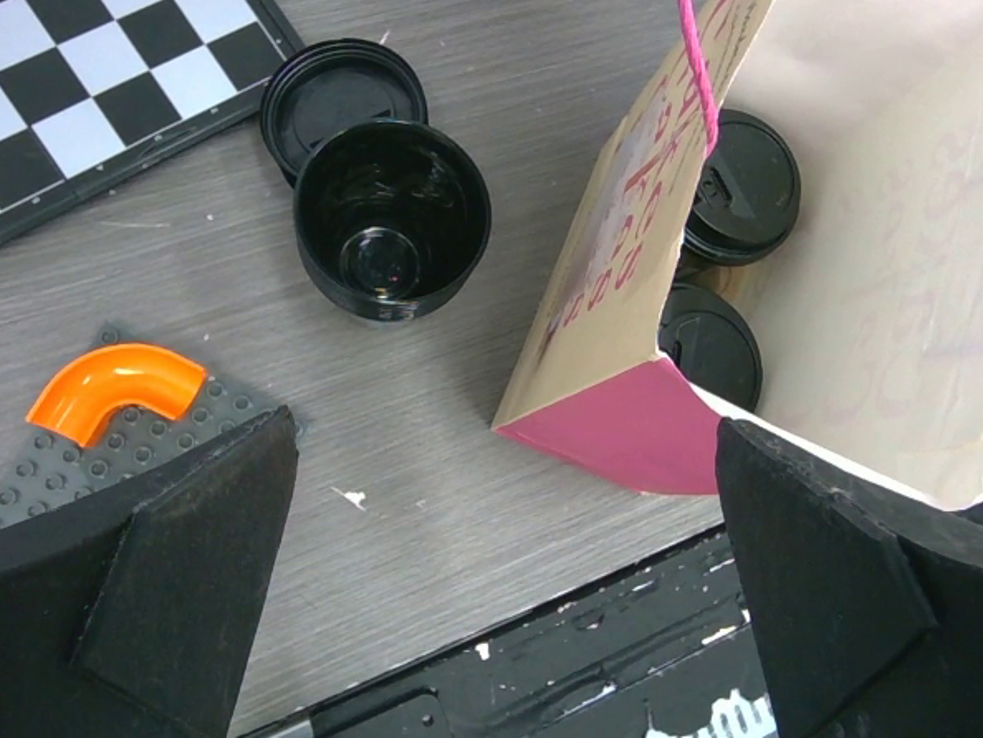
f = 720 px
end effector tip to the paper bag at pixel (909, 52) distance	28.7 centimeters
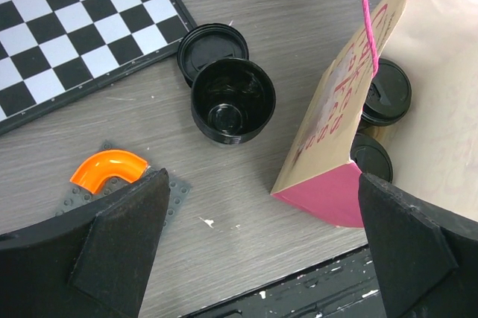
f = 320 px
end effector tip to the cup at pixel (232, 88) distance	26.9 centimeters
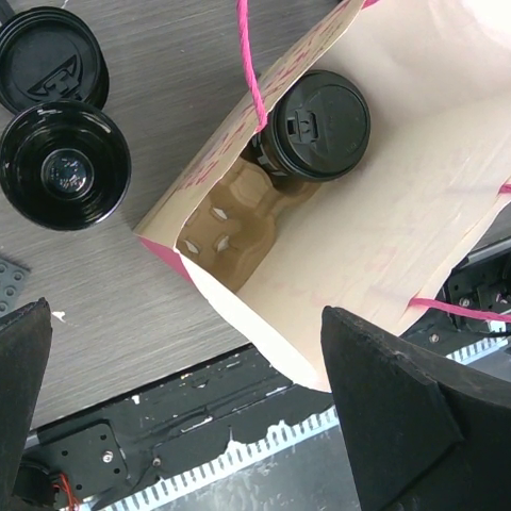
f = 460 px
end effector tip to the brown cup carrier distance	31.7 centimeters
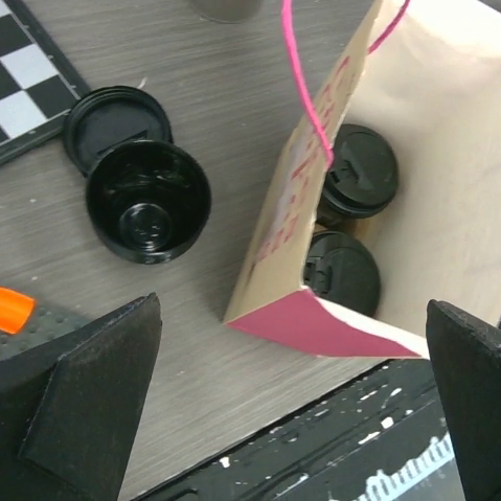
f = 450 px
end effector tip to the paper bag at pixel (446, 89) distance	27.3 centimeters
